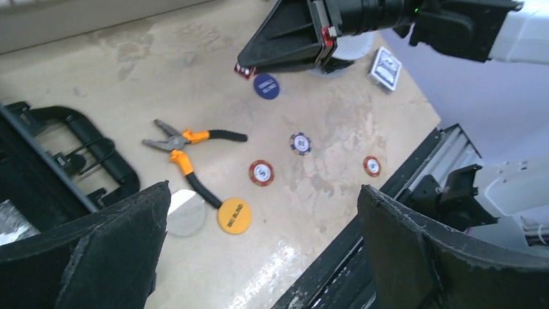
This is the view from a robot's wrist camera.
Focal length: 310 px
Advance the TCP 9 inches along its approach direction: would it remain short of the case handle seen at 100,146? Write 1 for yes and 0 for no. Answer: 0
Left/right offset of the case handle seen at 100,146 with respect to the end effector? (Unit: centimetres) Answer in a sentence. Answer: The left/right displacement of the case handle seen at 100,146 relative to the tool tip is 20.0 centimetres left.
